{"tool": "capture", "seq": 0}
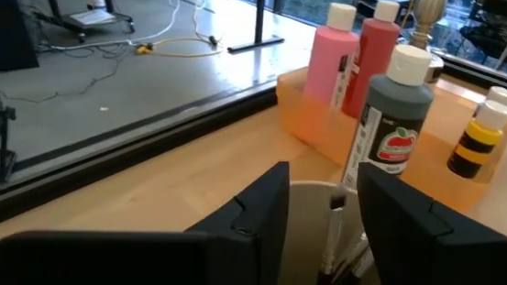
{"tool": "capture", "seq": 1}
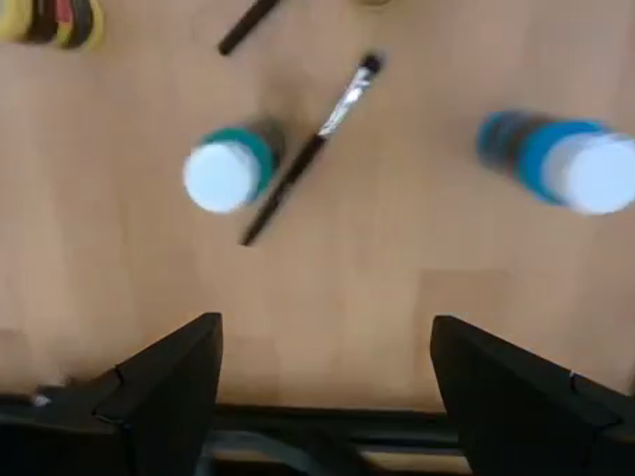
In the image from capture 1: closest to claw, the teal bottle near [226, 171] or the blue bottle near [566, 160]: teal bottle
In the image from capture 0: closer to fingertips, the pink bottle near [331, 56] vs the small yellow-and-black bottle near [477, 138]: pink bottle
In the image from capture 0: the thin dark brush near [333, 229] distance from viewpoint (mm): 144
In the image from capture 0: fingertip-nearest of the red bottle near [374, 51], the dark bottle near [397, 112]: dark bottle
